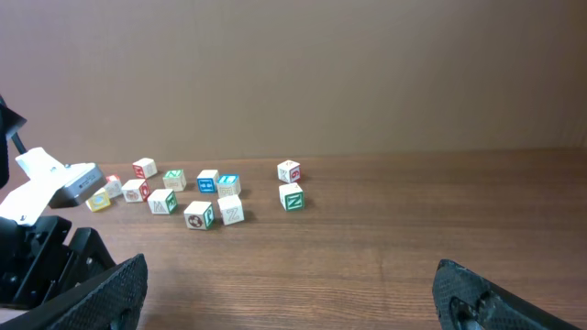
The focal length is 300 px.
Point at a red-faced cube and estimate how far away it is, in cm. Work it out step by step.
Location: (288, 169)
Endpoints: (277, 172), (300, 170)
Span in the image = √((300 - 277)² + (172 - 170)²) = 23 px
Real span ≈ 4.1 cm
Distance from the camera = focal length · real span / span in the image = 300 · 4.1 / 23 = 53.5 cm
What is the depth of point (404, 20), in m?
0.51
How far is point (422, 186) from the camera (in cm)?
48.9
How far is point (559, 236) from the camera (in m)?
0.36
